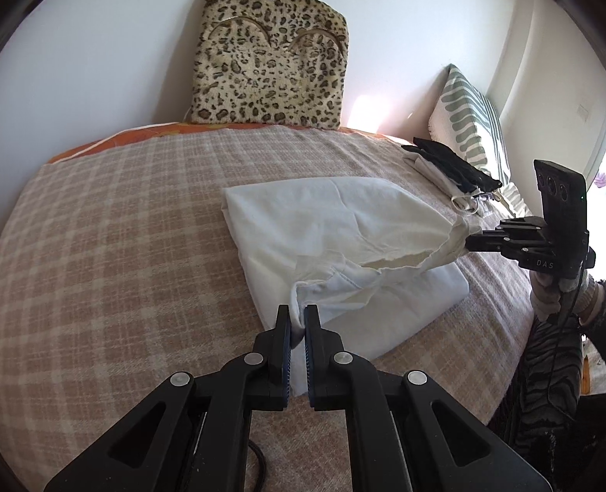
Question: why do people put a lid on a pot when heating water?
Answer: The lid traps heat and steam, so the water boils sooner.

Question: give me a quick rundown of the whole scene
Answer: A bed with a checked cover sits against a pale wall, with patterned items at the back. Black gripper jaws reach in from the bottom edge, and a gloved hand holds another black device on the right.

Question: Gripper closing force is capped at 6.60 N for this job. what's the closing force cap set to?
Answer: 6.60 N

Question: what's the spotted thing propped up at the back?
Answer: A leopard-print cushion or backrest

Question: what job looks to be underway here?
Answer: Two grippers seem to be handling or folding a white cloth.

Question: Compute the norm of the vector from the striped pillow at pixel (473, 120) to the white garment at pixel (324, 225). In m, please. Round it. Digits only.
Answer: 0.93

